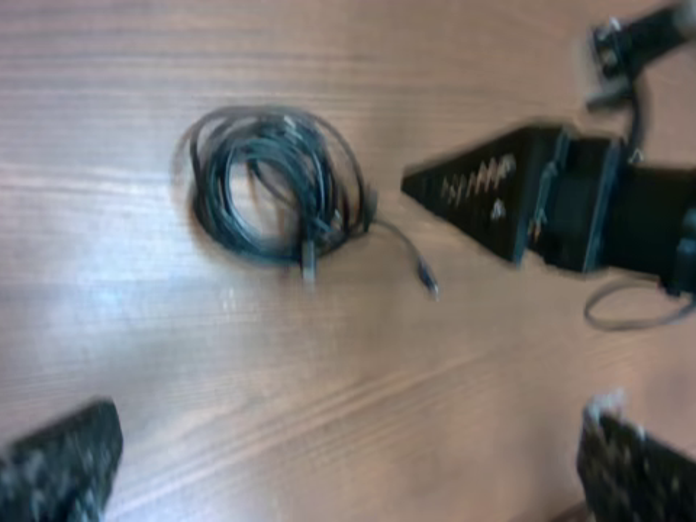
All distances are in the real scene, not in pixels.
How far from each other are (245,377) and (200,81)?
21.6 centimetres

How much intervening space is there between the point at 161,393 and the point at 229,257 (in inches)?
4.06

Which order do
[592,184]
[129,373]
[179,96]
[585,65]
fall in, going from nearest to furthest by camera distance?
[592,184]
[129,373]
[179,96]
[585,65]

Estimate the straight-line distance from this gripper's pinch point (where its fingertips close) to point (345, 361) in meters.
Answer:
0.30

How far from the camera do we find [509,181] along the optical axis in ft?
0.77

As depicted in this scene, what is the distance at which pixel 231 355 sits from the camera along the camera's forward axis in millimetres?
342

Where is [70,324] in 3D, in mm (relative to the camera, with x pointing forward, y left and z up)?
(288, 170, -39)

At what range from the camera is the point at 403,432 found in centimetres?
42.5

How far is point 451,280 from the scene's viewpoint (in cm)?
46.5

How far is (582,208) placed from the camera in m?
0.22

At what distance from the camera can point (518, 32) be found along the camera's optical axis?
54.0cm

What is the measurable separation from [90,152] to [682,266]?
334 mm

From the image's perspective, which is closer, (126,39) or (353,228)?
(126,39)

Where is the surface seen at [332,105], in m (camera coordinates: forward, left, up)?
(0.398, 0.013, 0.131)

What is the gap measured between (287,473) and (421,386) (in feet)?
0.48

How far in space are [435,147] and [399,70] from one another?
0.08 meters

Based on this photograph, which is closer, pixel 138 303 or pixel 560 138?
pixel 560 138

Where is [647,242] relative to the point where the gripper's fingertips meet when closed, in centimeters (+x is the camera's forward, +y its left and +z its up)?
(12.0, -13.9, 4.2)

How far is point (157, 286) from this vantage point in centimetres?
31.7

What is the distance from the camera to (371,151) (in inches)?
16.43

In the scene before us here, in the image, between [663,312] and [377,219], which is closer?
[377,219]

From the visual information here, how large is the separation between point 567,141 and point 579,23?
50.6 centimetres

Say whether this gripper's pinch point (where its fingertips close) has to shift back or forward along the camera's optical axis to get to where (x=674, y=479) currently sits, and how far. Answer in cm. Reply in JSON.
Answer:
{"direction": "back", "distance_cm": 2.9}

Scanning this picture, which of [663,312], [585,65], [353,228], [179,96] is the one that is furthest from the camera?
[663,312]

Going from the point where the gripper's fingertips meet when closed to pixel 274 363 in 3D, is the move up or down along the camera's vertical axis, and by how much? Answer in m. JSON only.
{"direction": "down", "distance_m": 0.044}

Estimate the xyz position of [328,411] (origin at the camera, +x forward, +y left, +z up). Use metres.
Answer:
(0.384, 0.016, -0.122)

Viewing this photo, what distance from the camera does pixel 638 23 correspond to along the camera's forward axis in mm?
223
